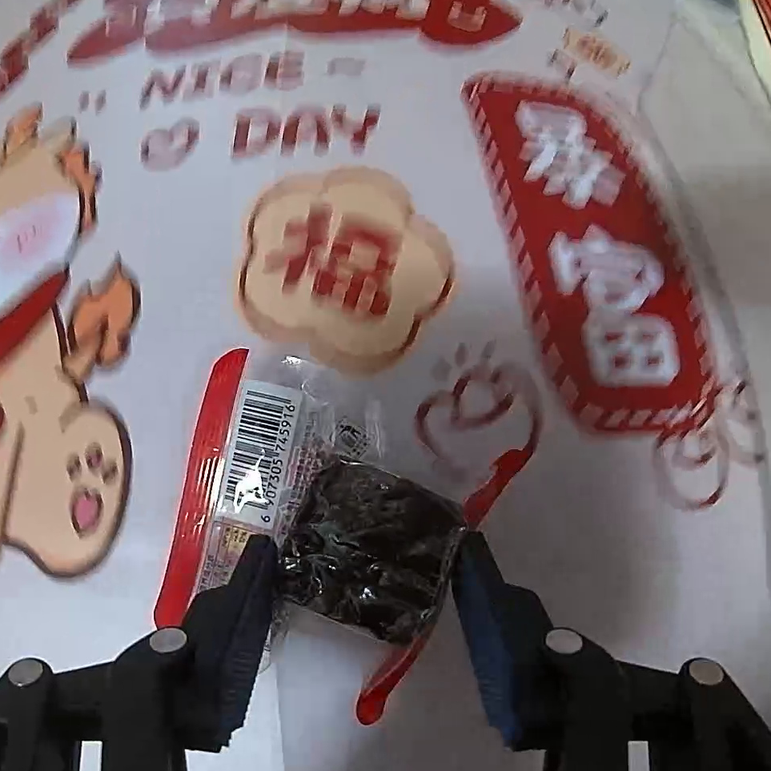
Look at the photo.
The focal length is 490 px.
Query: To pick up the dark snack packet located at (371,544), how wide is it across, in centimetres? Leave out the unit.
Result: 3.7
